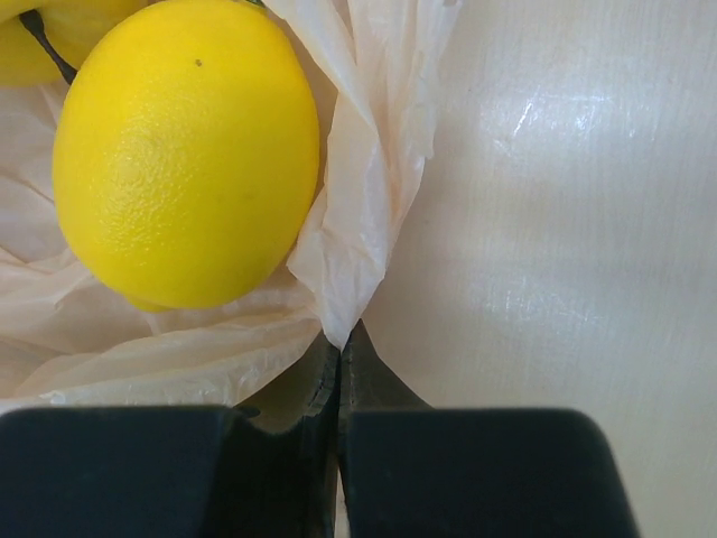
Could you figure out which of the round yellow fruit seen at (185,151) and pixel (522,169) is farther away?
pixel (522,169)

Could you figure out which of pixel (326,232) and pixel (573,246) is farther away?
pixel (573,246)

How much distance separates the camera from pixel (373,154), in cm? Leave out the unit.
11.8

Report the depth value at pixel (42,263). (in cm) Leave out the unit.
16.1

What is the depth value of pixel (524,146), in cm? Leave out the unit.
14.4

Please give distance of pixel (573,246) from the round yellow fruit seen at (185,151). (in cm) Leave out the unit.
12.3

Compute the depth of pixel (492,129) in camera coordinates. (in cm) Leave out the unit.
14.4

